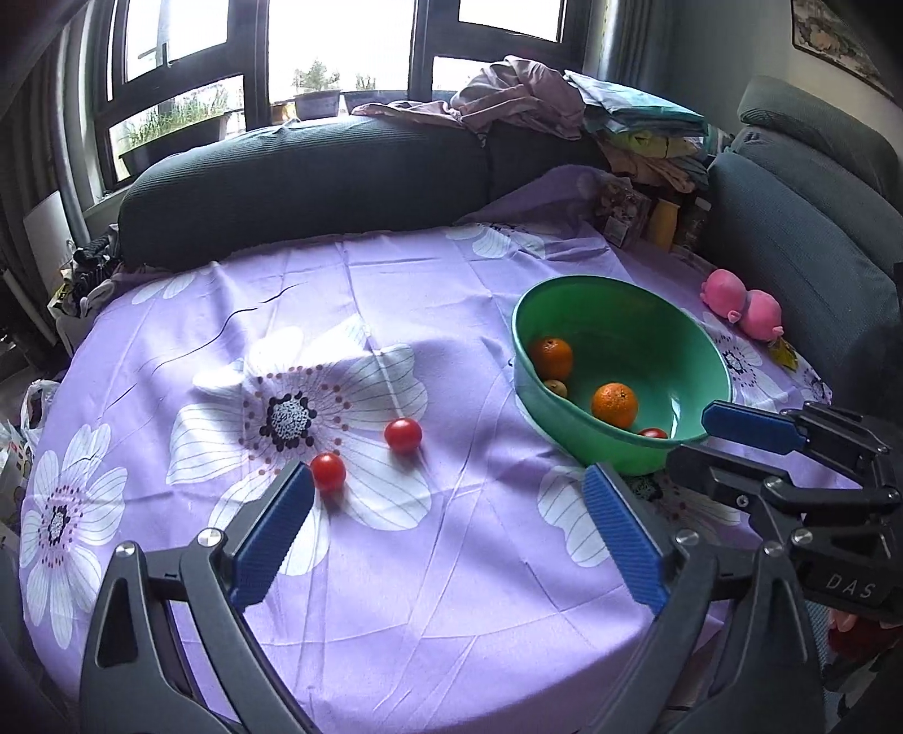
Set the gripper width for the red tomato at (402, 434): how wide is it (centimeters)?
roughly 2.8 centimeters

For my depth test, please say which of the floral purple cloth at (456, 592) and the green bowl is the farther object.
The green bowl.

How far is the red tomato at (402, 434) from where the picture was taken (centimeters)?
25.6 centimeters or so.

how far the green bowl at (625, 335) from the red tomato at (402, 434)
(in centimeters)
Approximately 25.9 centimeters.

